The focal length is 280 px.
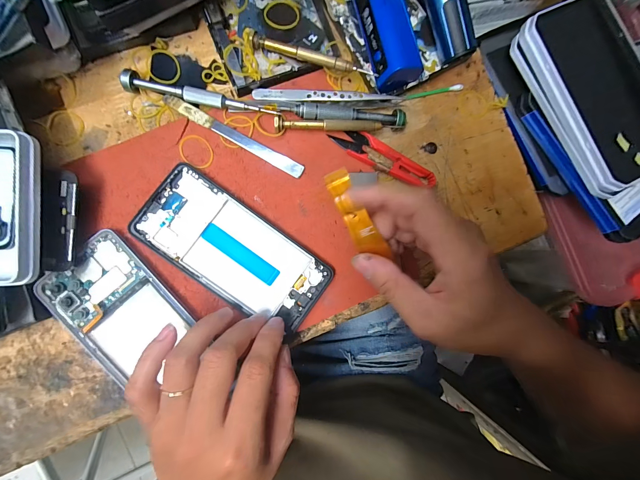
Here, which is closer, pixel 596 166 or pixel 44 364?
pixel 44 364

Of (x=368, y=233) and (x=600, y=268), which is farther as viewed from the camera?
(x=600, y=268)

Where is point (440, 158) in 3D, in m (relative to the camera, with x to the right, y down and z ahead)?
(0.114, -0.077, 0.267)

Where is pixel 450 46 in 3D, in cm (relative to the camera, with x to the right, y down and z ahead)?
(11.2, -16.5, 24.2)

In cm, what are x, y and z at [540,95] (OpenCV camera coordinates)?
(20.4, -13.4, 26.2)

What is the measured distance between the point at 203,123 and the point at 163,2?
0.283 ft

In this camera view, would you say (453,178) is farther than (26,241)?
Yes

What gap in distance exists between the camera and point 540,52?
0.821ft

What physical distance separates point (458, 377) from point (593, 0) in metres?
0.756

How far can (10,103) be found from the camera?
195 mm

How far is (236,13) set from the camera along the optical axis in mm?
246

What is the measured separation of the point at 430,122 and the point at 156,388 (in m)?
0.303

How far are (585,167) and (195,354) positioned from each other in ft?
1.173

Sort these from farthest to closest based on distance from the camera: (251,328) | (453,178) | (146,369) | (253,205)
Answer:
1. (453,178)
2. (253,205)
3. (251,328)
4. (146,369)

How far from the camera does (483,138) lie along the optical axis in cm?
27.0

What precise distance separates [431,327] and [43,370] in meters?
0.298

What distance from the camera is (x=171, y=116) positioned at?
0.242 metres

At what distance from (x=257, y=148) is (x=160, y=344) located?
0.165 meters

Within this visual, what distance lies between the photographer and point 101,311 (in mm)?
221

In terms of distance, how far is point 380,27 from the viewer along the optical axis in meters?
0.225

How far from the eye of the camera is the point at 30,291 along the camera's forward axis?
212 millimetres

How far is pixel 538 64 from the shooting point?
0.834 ft

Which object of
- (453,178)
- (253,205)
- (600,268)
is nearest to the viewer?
(253,205)
